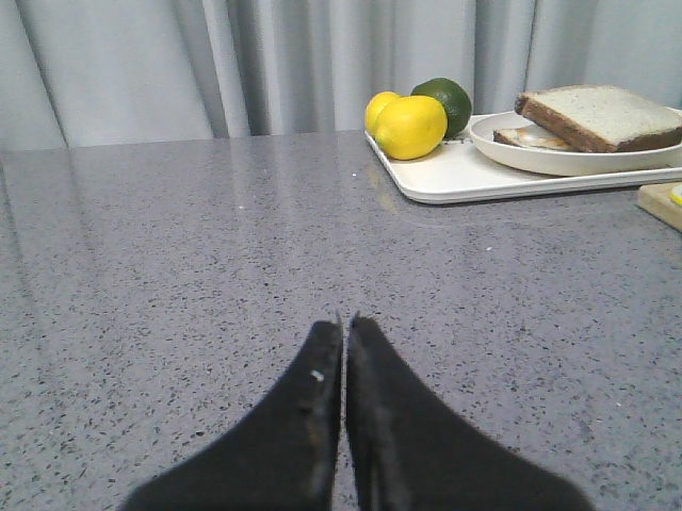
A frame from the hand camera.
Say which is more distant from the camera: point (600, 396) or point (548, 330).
point (548, 330)
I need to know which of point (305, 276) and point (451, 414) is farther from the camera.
point (305, 276)
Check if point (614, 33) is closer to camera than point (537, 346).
No
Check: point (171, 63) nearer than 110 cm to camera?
Yes
